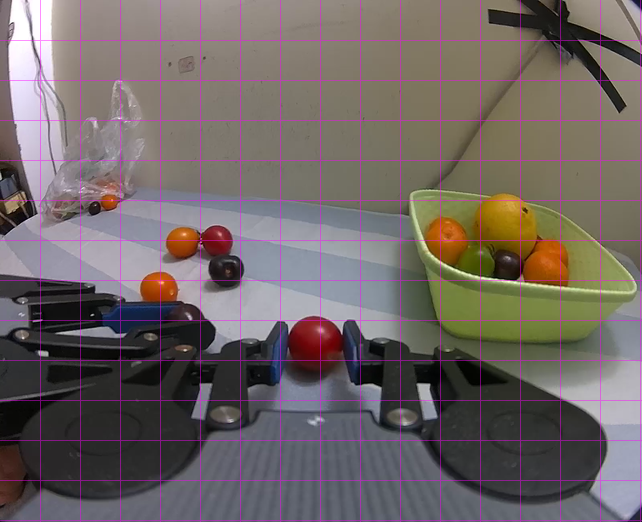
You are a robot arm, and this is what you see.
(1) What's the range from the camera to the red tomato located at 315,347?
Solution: ~5.2 inches
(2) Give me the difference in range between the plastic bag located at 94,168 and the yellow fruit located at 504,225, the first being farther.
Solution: ~8.2 inches
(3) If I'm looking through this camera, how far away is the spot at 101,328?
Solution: ~7.3 inches
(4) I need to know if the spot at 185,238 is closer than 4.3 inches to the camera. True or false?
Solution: False
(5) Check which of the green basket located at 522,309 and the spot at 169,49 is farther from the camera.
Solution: The spot at 169,49
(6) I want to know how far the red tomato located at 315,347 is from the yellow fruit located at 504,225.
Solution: ~7.4 inches
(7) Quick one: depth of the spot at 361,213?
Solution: ~14.2 inches
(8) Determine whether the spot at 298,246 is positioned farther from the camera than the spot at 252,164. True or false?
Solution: False
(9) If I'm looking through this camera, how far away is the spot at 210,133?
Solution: ~16.1 inches
